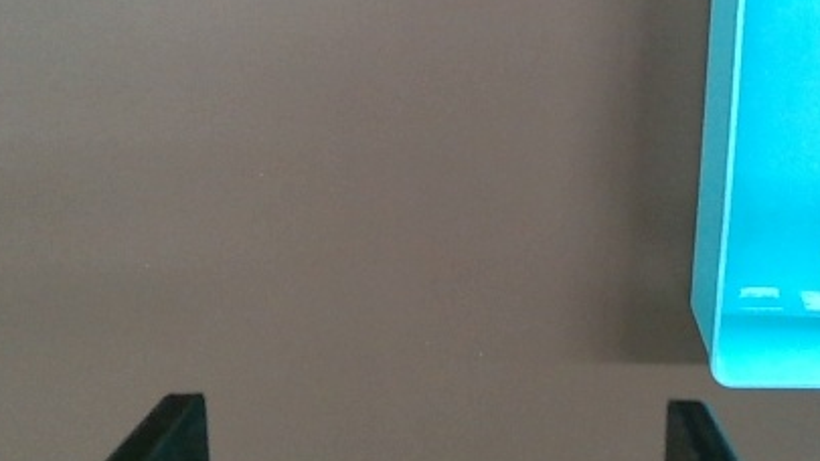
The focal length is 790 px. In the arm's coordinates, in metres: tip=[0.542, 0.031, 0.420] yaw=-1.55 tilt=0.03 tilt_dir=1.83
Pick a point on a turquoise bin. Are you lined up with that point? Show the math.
Turquoise bin: pixel (717, 152)
Where the gripper would land: (490, 142)
Gap right in the image ≈ 0.150 m
Gap up in the image ≈ 0.001 m
Image right, in the arm's axes = (cos(yaw), sin(yaw)) = (cos(-1.55), sin(-1.55)) = (0.021, -1.000)
Image up, in the arm's axes = (-sin(yaw), cos(yaw)) = (1.000, 0.021)
Move = gap right * image right + gap up * image up = 0.150 * (0.021, -1.000) + 0.001 * (1.000, 0.021) = (0.004, -0.150) m
Target = tip + move = (0.542, 0.031) + (0.004, -0.150) = (0.546, -0.119) m
Length of the move = sqrt(0.004^2 + (-0.150)^2) = 0.150 m
Lined up (within 0.02 m)? 0.150 >= 0.02, so no
